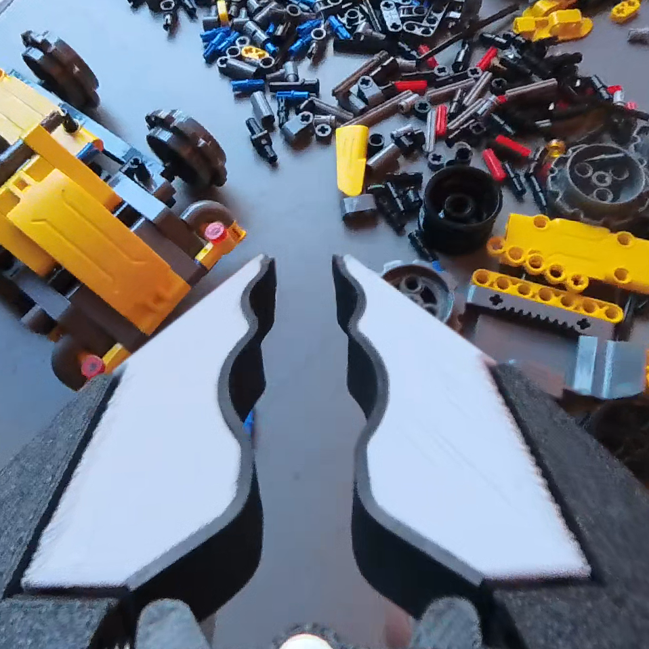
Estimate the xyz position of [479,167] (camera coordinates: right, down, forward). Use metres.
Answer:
(0.068, -0.069, 0.241)

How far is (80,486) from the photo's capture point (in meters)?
0.073

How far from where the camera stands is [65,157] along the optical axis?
18.9cm

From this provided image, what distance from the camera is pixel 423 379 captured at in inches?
3.72

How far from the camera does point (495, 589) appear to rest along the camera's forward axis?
0.209 feet

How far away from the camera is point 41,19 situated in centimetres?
29.1

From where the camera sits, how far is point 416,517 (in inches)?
2.80

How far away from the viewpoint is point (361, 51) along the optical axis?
0.896 ft

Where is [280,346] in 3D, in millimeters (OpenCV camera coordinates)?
(-17, 8, 213)

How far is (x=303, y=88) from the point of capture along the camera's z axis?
25.8cm

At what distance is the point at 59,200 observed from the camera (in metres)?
0.183
